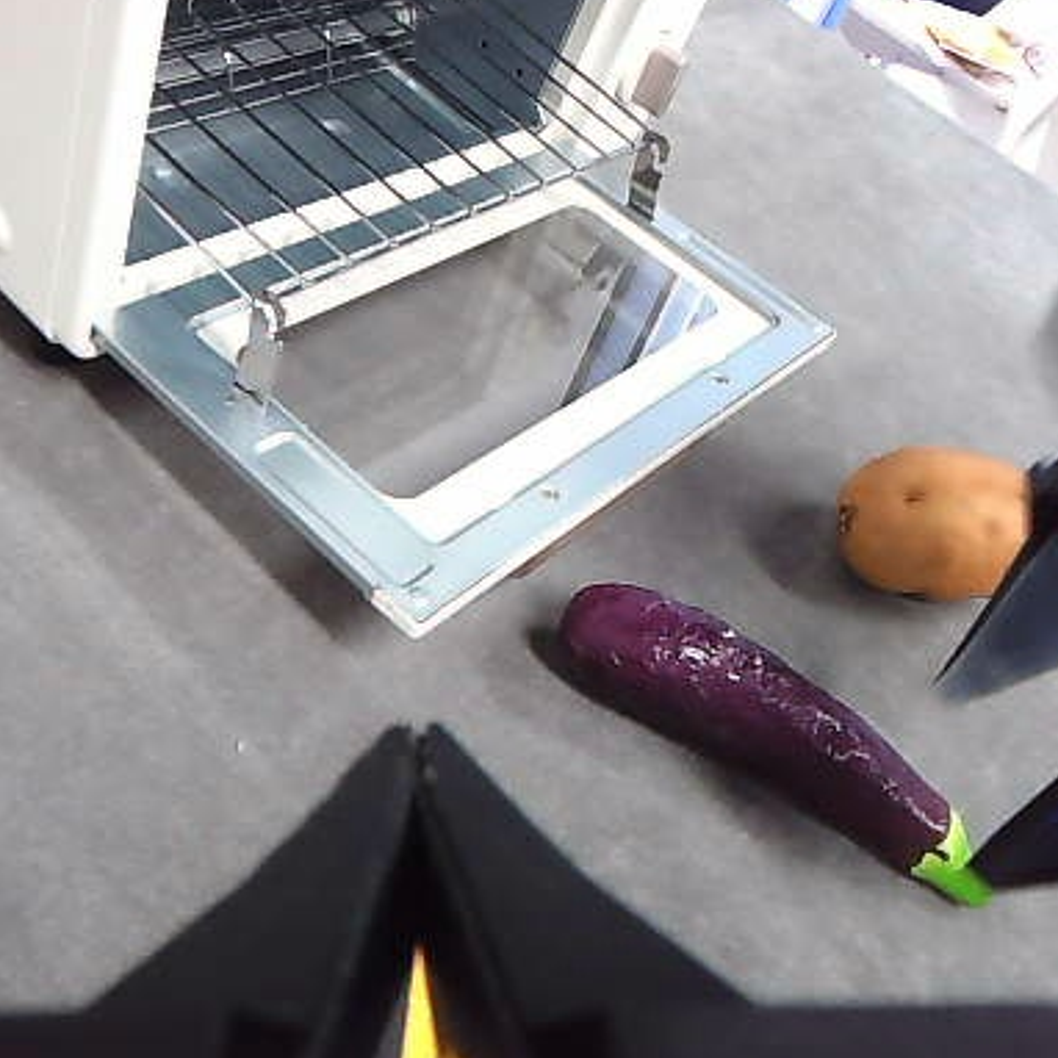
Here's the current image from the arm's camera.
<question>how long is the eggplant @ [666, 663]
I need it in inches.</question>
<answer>Roughly 6.1 inches.</answer>
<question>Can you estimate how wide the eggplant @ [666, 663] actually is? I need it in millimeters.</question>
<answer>Roughly 37 millimeters.</answer>
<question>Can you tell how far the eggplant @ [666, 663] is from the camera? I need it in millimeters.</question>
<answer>Roughly 427 millimeters.</answer>
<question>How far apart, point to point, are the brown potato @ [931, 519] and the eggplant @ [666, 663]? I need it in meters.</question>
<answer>Roughly 0.147 meters.</answer>
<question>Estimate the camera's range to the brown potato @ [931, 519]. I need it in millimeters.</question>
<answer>Roughly 499 millimeters.</answer>
